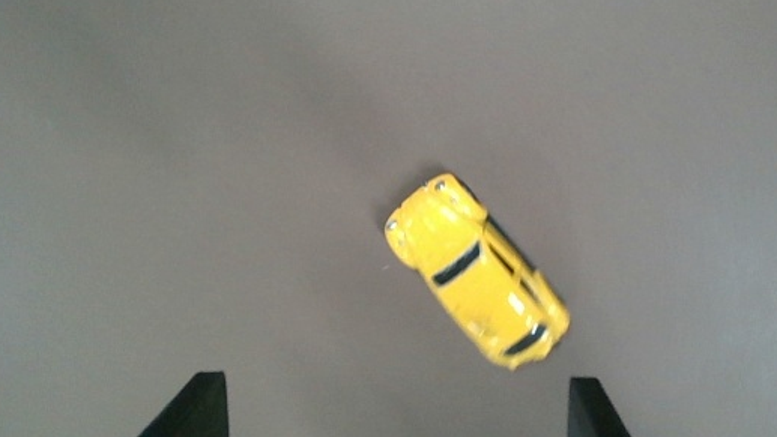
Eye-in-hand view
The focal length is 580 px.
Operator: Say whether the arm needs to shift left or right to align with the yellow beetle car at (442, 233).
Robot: Right, that's it.
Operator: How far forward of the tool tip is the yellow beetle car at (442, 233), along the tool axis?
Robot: About 4.4 inches, forward only.
